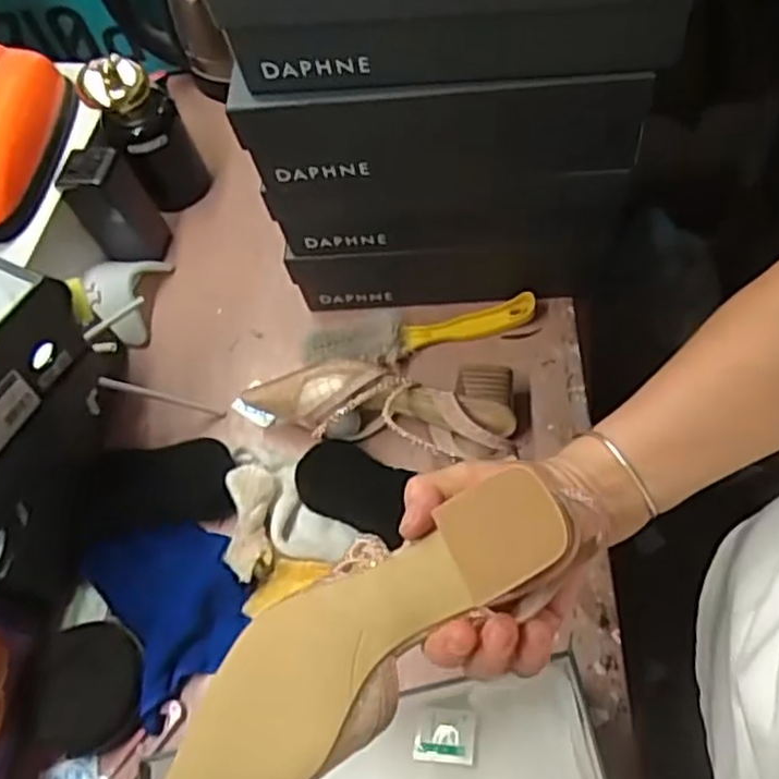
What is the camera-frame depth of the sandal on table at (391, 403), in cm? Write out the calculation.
Edges: (240, 393), (514, 432)
Actual size across the line of sight ≈ 24.6 cm
Apparent size = √((514 − 240)² + (432 − 393)²) = 277 px
Focal length ≈ 750 px
Depth = focal length × actual size ÷ apparent size = 750 × 24.6 ÷ 277 = 66.6 cm
